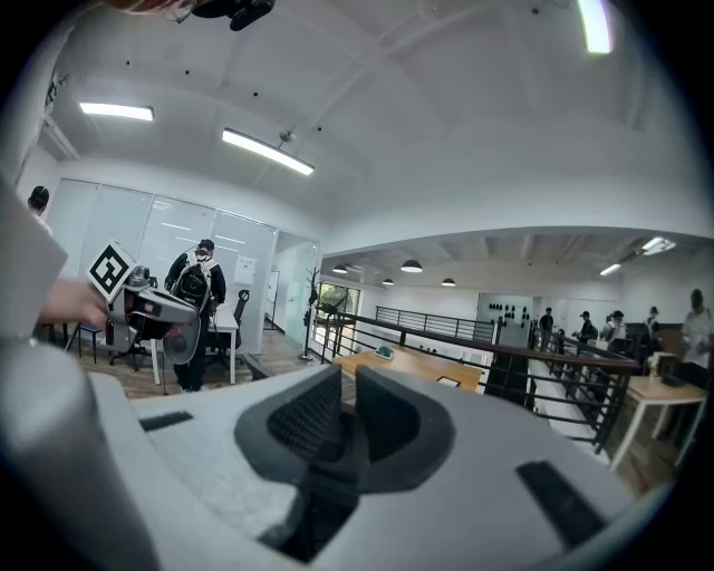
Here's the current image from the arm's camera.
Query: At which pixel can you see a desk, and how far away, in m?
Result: (413, 367), 1.31 meters
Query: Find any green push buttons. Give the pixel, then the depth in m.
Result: Not in frame
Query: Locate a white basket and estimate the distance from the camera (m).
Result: Not in frame
